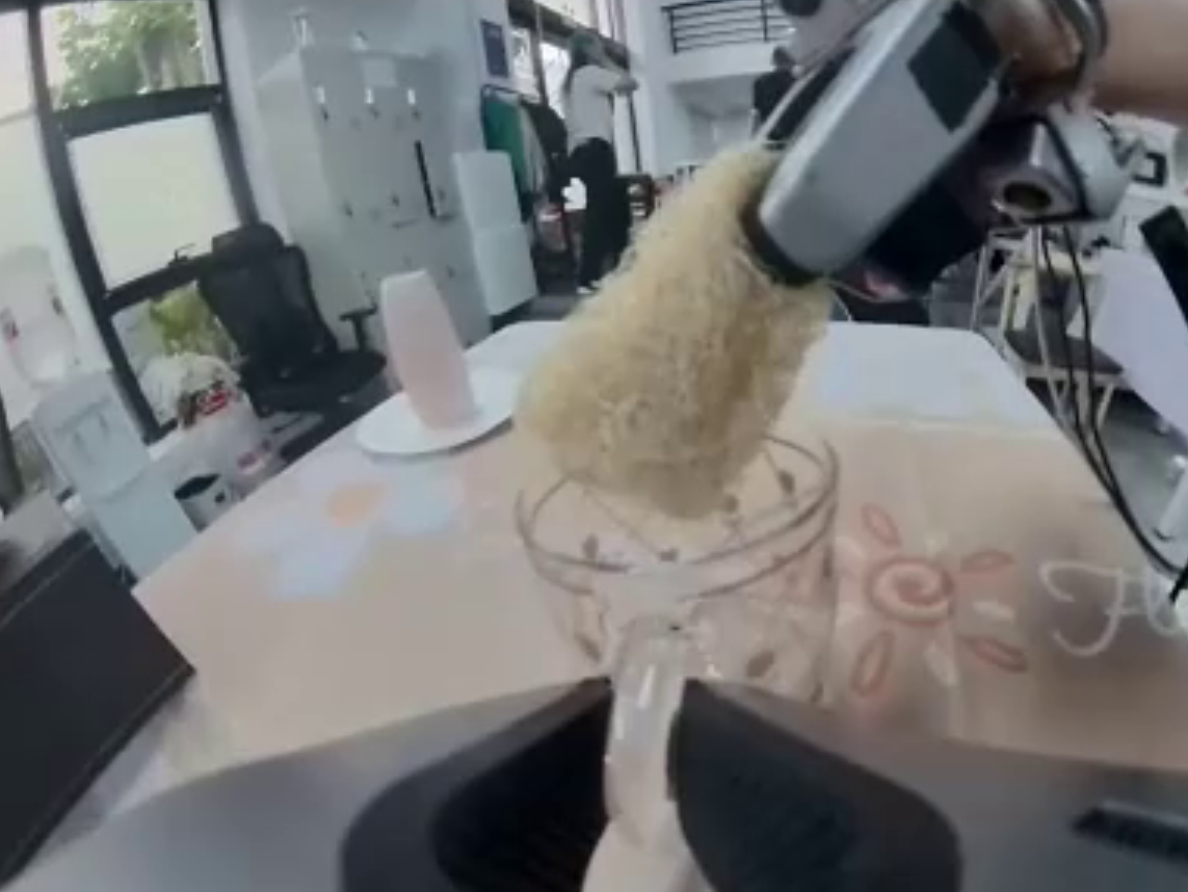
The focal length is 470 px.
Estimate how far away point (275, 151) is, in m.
1.648
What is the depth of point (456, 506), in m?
0.283
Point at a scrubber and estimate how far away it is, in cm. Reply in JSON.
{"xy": [668, 366], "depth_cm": 9.4}
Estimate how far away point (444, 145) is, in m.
2.188
